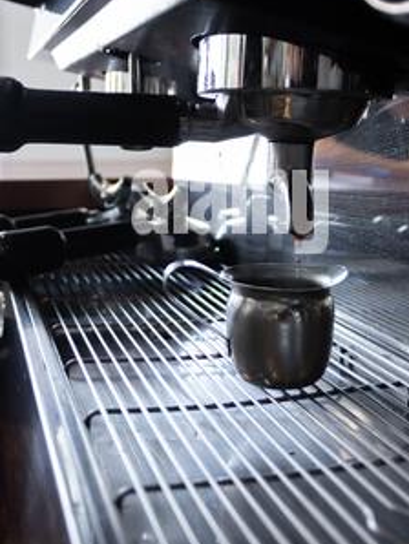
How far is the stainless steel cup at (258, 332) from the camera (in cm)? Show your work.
Edges: (162, 278), (346, 278)
Actual size ≈ 11.8 cm
Size in the image = 346 − 162 = 184 px
Focal length ≈ 680 px
Depth = focal length × actual size / size in the image = 680 × 11.8 / 184 = 43.6 cm
